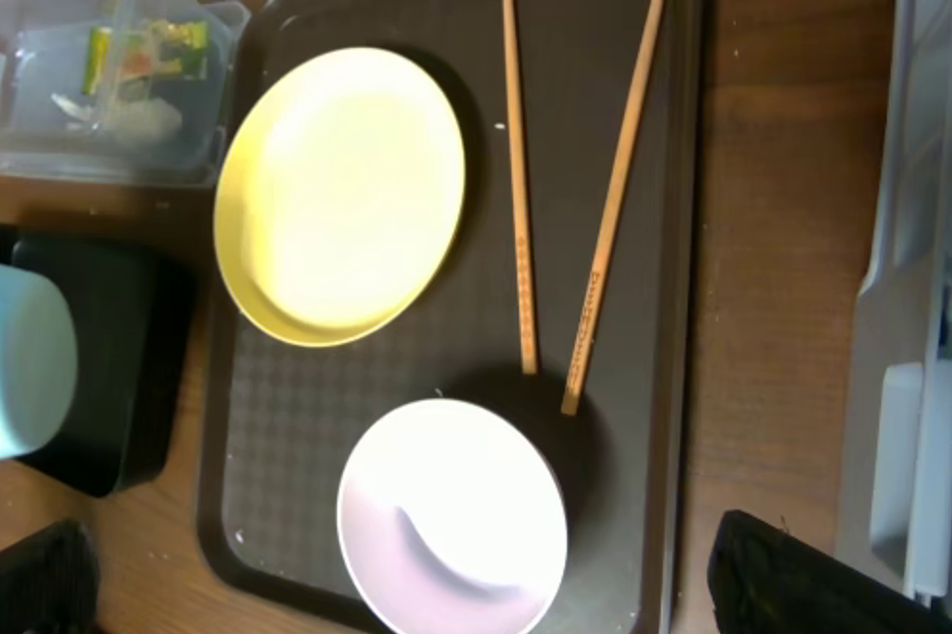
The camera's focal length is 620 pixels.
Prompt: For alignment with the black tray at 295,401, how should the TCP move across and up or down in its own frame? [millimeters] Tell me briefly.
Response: It's 63 mm left and 131 mm down.

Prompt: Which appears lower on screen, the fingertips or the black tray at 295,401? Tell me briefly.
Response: In the picture, the fingertips appear lower than the black tray at 295,401.

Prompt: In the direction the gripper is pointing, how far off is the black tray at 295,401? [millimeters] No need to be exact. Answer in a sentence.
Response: Ignoring sideways offset, the black tray at 295,401 is ahead of the fingertips along the gripper's axis by 278 mm.

